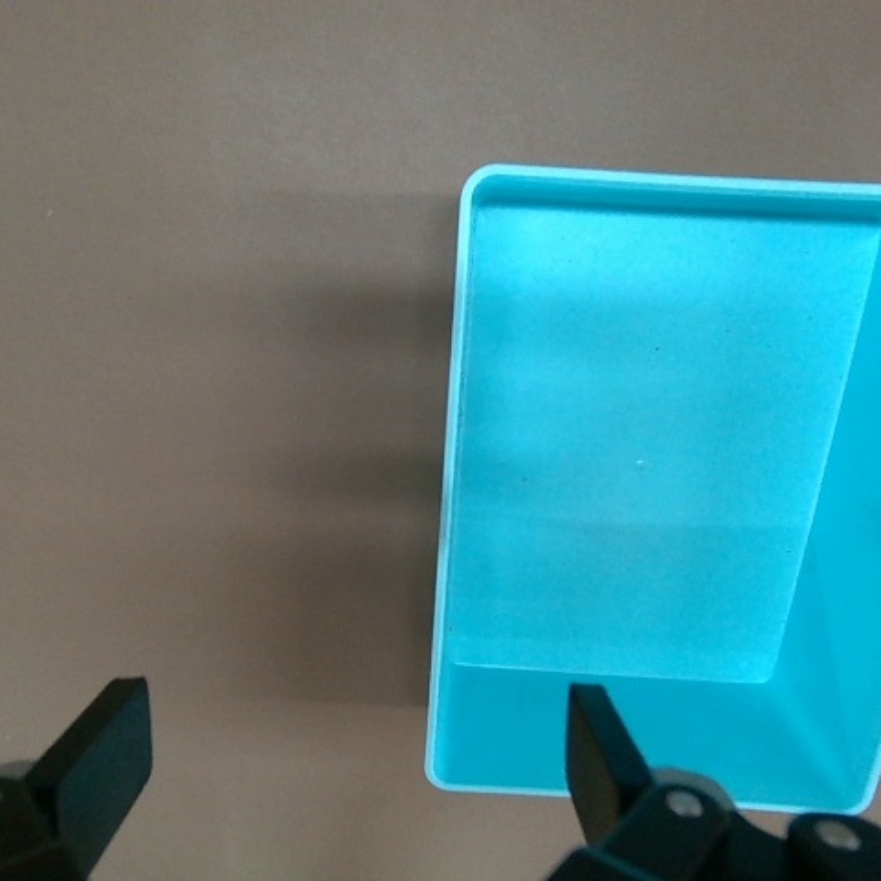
Input: In this wrist-cam shot, is the blue box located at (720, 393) on the left or the right side of the fingers?
A. left
B. right
Output: B
Input: How much approach distance remains between the fingertips and the blue box?
A. 25.3 centimeters
B. 76.5 centimeters
C. 44.0 centimeters
D. 132.9 centimeters
Output: A
Input: To center the gripper's aim on the blue box, which vertical direction in the camera picture?
A. down
B. up
Output: B
